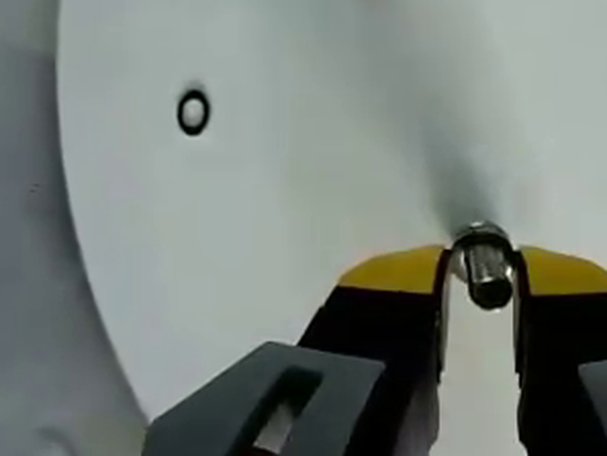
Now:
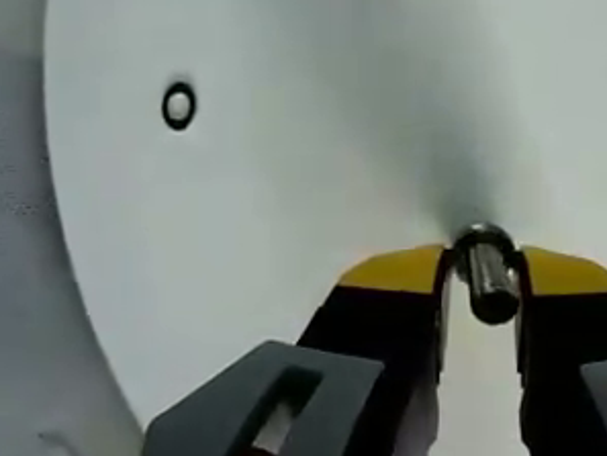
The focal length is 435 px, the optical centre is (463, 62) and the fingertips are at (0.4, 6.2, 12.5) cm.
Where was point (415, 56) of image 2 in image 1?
[420, 66]
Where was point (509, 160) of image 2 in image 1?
[507, 162]
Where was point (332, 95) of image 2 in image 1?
[340, 103]
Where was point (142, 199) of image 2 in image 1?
[154, 201]
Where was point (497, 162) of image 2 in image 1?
[496, 163]
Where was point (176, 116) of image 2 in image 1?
[190, 122]
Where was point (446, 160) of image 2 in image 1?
[447, 163]
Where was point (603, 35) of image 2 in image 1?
[600, 46]
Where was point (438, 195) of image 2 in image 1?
[438, 196]
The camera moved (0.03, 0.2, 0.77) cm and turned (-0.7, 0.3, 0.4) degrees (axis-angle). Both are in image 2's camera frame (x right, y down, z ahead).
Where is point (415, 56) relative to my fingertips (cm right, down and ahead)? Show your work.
Match in image 1: (420, 66)
Lens distortion: small
Without the rotation = (420, 66) rotated by (0.7, -0.3, -0.4) degrees = (418, 61)
Shift in y = 61 - 56 = 5 px, too small to triangulate
Estimated depth ≈ 14.8 cm
Right of the camera = (x - centre x) · depth / focal length = (415 - 463) · 14.8 / 435 = -1.6 cm
Down from the camera = (y - centre y) · depth / focal length = (56 - 62) · 14.8 / 435 = -0.2 cm
Offset = (right, down, depth) - fingertips = (-1.6, -0.2, 14.8) - (0.4, 6.2, 12.5) = (-2.0, -6.4, 2.3) cm
Is that point where the fingertips would close? no
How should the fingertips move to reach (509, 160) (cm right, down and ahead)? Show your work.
Match in image 1: (507, 162)
Lens distortion: small
Without the rotation = (507, 162) rotated by (0.7, -0.3, -0.4) degrees = (505, 156)
Shift in x = 505 - 509 = -4 px, too small to triangulate
Estimated depth ≈ 13.9 cm
Right of the camera = (x - centre x) · depth / focal length = (509 - 463) · 13.9 / 435 = 1.5 cm
Down from the camera = (y - centre y) · depth / focal length = (160 - 62) · 13.9 / 435 = 3.1 cm
Offset = (right, down, depth) - fingertips = (1.5, 3.1, 13.9) - (0.4, 6.2, 12.5) = (1.1, -3.1, 1.4) cm
Is that point where the fingertips would close? no
